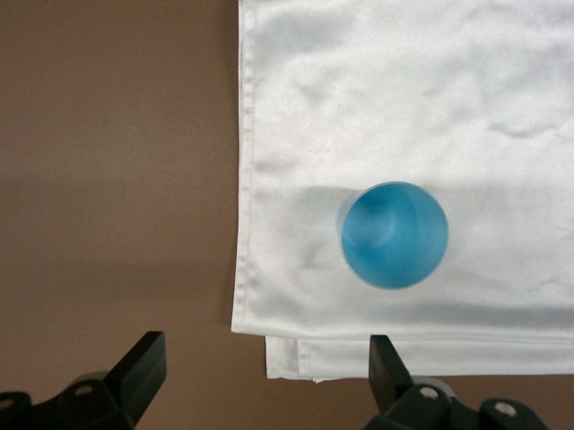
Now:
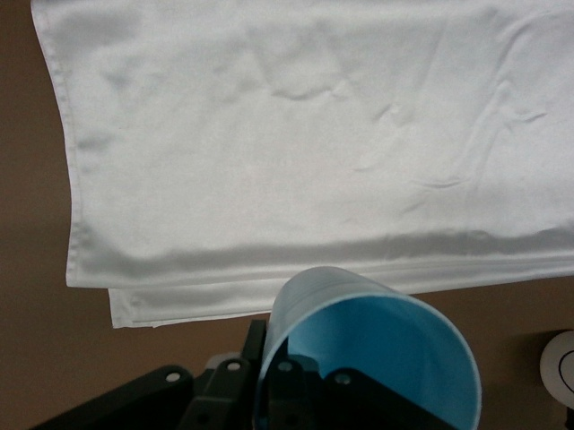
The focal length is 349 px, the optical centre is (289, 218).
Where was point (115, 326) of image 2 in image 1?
[270, 376]
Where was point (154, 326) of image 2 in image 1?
[317, 380]
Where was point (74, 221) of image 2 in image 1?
[241, 255]
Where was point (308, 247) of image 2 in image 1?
[505, 308]
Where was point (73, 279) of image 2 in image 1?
[240, 324]
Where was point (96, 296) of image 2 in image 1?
[253, 344]
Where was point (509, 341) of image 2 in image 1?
out of view
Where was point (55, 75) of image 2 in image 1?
[245, 83]
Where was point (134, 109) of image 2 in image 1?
[326, 130]
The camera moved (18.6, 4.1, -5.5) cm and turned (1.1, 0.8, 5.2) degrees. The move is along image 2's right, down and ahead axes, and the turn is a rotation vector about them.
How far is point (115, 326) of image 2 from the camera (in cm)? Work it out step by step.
Match in image 1: (270, 376)
Lens distortion: small
Corrected for the turn = (270, 376) rotated by (-1.1, -0.8, -5.2) degrees = (280, 386)
Shift in x = 280 - 115 = 165 px
Pixels from centre = 280 - 289 = -9 px
Depth = (focal length · move right - pixels from centre · move ahead) / shift = (349 · 18.6 - (-9) · (-5.5)) / 165 = (6491.4 - 49.5) / 165 = 6441.9 / 165 = 39.0 cm
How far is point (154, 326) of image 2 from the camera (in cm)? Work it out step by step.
Match in image 1: (317, 380)
Lens distortion: small
Corrected for the turn = (317, 380) rotated by (-1.1, -0.8, -5.2) degrees = (327, 385)
Shift in x = 327 - 154 = 173 px
Pixels from centre = 327 - 289 = 38 px
Depth = (focal length · move right - pixels from centre · move ahead) / shift = (349 · 18.6 - 38 · (-5.5)) / 173 = (6491.4 - (-209)) / 173 = 6700.4 / 173 = 38.7 cm
